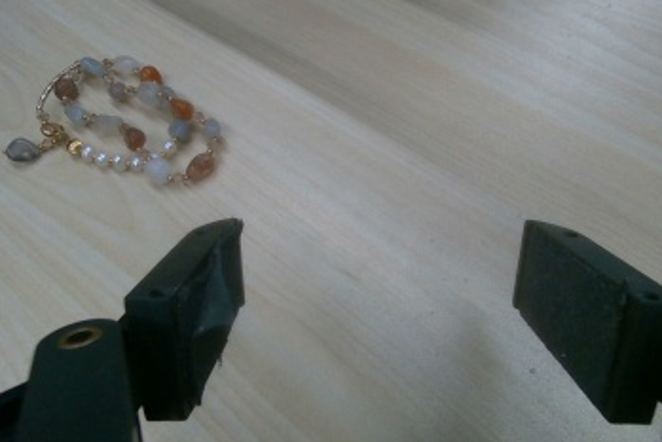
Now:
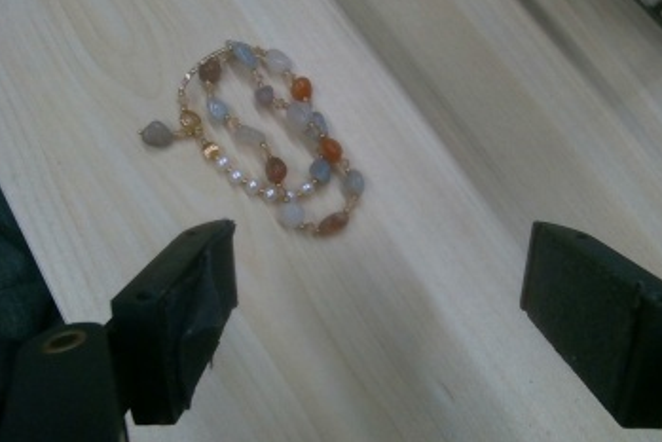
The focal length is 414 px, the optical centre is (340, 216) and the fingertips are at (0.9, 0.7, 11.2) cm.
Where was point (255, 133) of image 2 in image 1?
[112, 118]
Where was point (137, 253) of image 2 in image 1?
[29, 266]
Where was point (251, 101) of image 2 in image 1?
[109, 102]
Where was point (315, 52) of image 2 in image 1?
[161, 52]
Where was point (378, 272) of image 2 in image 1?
[255, 195]
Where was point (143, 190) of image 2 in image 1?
[17, 201]
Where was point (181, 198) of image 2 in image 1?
[56, 197]
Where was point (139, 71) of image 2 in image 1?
[2, 110]
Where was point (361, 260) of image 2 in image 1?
[237, 192]
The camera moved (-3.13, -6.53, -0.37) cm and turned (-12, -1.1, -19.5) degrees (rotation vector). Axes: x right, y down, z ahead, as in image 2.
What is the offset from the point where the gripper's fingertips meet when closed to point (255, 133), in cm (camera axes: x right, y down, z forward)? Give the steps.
In image 1: (112, 118)
Lens distortion: small
Corrected for the turn = (112, 118) rotated by (12, 1.1, 19.5) degrees = (166, -55)
Disparity in y = -55 - 133 = -188 px
Pixels from centre = -55 - 216 = -271 px
Depth = (focal length * move down - pixels from centre * move ahead) / disparity = (414 * (-6.53) - (-271) * (-0.37)) / (-188) = (-2703.42 - 100.27) / (-188) = -2803.69 / (-188) = 14.9 cm
Right of the camera = (x - centre x) * depth / focal length = (255 - 340) * 14.9 / 414 = -3.1 cm
Down from the camera = (y - centre y) * depth / focal length = (133 - 216) * 14.9 / 414 = -3.0 cm
From the fingertips = (right, down, depth) - fingertips = (-3.1, -3.0, 14.9) - (0.9, 0.7, 11.2) = (-4.0, -3.7, 3.7) cm
If I closed now, would that point be between the fingertips? no
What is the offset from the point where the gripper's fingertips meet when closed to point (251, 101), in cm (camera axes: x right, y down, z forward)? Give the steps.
In image 1: (109, 102)
Lens distortion: small
Corrected for the turn = (109, 102) rotated by (12, 1.1, 19.5) degrees = (167, -75)
Disparity in y = -75 - 101 = -176 px
Pixels from centre = -75 - 216 = -291 px
Depth = (focal length * move down - pixels from centre * move ahead) / disparity = (414 * (-6.53) - (-291) * (-0.37)) / (-176) = (-2703.42 - 107.67) / (-176) = -2811.09 / (-176) = 16.0 cm
Right of the camera = (x - centre x) * depth / focal length = (251 - 340) * 16.0 / 414 = -3.4 cm
Down from the camera = (y - centre y) * depth / focal length = (101 - 216) * 16.0 / 414 = -4.4 cm
From the fingertips = (right, down, depth) - fingertips = (-3.4, -4.4, 16.0) - (0.9, 0.7, 11.2) = (-4.3, -5.1, 4.8) cm
If I closed now, would that point be between the fingertips? no
